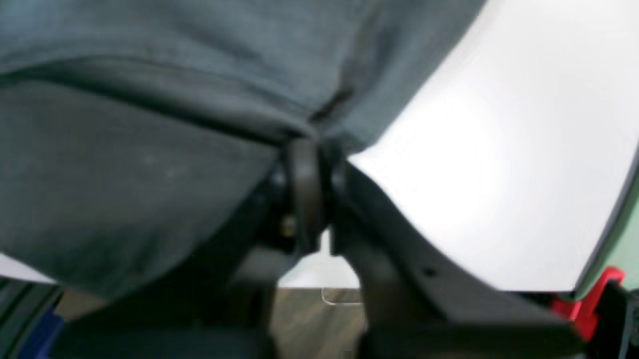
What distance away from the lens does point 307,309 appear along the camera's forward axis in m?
1.084

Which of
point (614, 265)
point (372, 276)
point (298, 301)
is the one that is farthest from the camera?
point (298, 301)

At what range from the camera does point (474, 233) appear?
0.491 ft

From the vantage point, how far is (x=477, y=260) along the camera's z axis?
0.156m

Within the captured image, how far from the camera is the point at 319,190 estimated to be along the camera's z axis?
9.8cm

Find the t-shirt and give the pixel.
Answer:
(150, 149)

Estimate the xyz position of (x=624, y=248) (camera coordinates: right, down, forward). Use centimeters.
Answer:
(20.3, 4.6, 17.9)

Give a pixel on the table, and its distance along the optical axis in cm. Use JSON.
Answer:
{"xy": [499, 175], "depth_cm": 14.1}

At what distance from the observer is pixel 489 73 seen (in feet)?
0.402

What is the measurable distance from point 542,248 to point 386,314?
0.150m

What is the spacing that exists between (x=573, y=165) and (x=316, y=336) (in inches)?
47.14

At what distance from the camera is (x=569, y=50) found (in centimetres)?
12.7

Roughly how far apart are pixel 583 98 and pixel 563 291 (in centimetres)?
13.3

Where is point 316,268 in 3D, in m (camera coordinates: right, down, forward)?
(-0.002, 0.045, 0.138)

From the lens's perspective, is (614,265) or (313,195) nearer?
(313,195)

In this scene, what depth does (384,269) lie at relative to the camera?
68mm

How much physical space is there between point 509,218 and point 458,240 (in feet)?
0.105

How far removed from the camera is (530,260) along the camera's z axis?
0.165m
